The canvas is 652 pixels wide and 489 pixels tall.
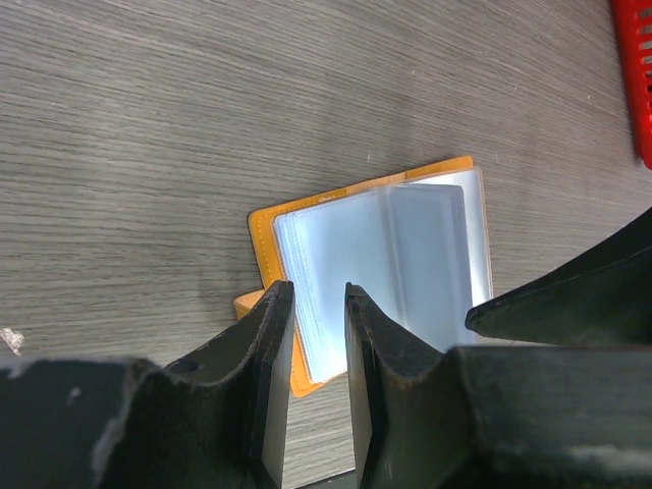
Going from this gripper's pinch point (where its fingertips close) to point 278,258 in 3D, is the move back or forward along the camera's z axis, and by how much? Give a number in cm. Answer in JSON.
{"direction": "forward", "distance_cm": 5.0}

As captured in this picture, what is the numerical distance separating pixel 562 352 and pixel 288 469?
0.23 m

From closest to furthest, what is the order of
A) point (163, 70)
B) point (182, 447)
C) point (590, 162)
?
point (182, 447) → point (163, 70) → point (590, 162)

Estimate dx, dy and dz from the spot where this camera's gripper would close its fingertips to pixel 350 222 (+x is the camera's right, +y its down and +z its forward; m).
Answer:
(0.016, -0.031, 0.068)

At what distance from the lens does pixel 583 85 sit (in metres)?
0.35

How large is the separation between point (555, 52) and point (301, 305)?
0.976ft

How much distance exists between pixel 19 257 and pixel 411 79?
0.22 meters

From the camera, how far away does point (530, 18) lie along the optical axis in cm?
29.9

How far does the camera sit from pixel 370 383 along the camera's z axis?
73mm

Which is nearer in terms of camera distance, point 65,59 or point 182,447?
point 182,447

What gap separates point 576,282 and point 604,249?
0.02 metres

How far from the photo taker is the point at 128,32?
159mm

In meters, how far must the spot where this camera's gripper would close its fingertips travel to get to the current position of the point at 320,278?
0.06

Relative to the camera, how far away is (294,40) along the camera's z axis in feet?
0.65

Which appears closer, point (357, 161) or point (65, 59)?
point (65, 59)

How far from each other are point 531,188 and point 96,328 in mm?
316

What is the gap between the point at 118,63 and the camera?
158mm

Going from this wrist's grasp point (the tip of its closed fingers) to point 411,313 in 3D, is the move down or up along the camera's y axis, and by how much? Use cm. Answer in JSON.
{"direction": "down", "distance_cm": 2.1}

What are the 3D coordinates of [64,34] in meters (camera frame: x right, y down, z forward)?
(-0.098, -0.079, 0.148)

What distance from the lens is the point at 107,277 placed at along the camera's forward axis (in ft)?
0.54

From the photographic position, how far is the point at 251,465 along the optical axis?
0.07m

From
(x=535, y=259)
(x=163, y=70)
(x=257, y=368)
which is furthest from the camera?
(x=535, y=259)

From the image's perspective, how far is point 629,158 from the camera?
414 mm

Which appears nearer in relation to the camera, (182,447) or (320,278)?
(182,447)

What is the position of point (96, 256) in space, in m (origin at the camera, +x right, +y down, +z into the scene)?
(-0.094, 0.004, 0.161)

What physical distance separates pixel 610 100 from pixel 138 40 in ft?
1.36

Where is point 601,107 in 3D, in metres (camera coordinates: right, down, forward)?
(0.257, -0.131, 0.371)
